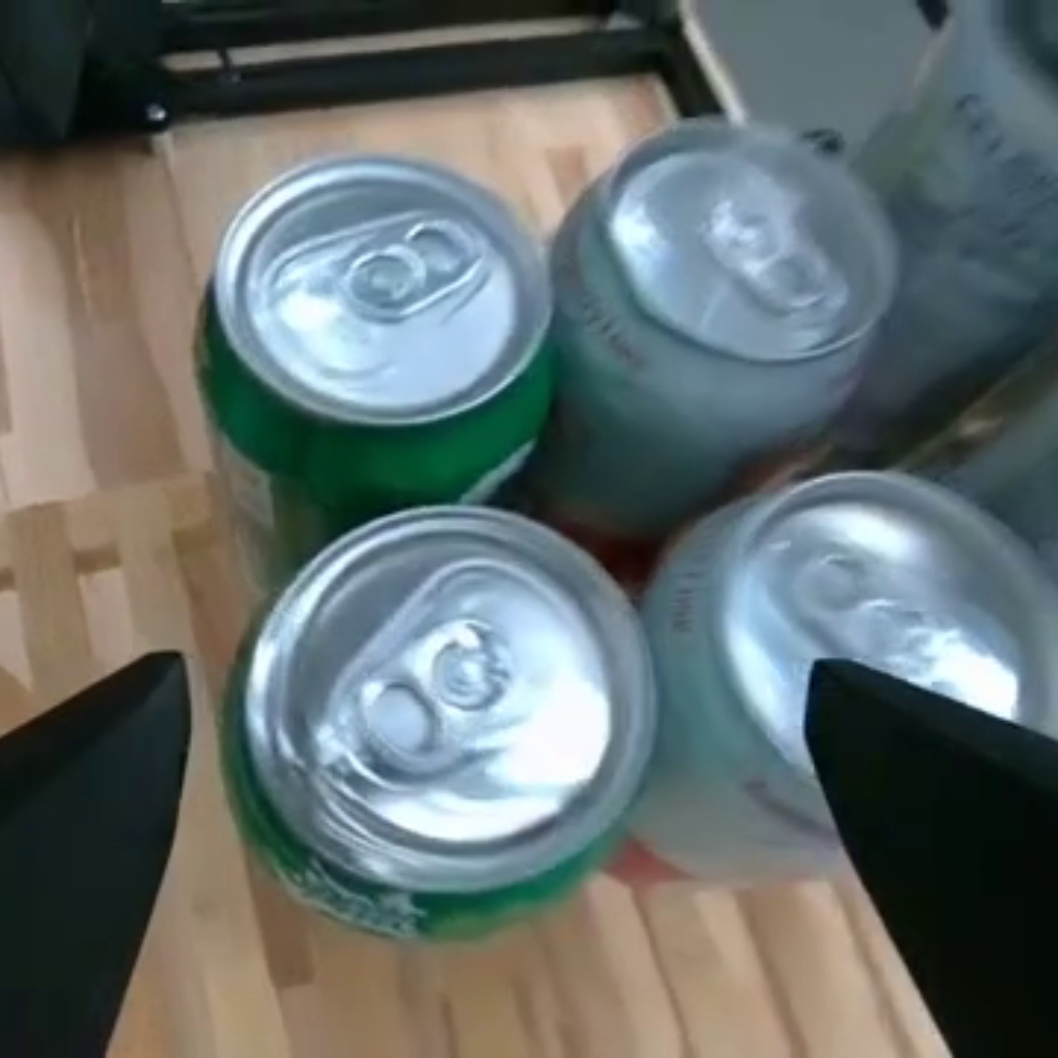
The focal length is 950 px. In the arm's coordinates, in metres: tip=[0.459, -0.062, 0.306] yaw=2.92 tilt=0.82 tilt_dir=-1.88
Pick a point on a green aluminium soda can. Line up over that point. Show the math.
Green aluminium soda can: pixel (436, 721)
Spot straight below the gripper: (501, 727)
Offset right in the image ≈ -0.008 m
Offset up in the image ≈ 0.001 m
Image right, in the arm's axes = (cos(yaw), sin(yaw)) = (cos(2.92), sin(2.92)) = (-0.976, 0.220)
Image up, in the arm's axes = (-sin(yaw), cos(yaw)) = (-0.220, -0.976)
Move = offset right × image right + offset up × image up = -0.008 × (-0.976, 0.220) + 0.001 × (-0.220, -0.976) = (0.008, -0.003) m
Goal = tip + move = (0.459, -0.062) + (0.008, -0.003) = (0.467, -0.065) m
Distance to move = √(0.008² + (-0.003)²) = 0.009 m
Lined up before moving (within 0.02 m)? 0.009 < 0.02, so yes
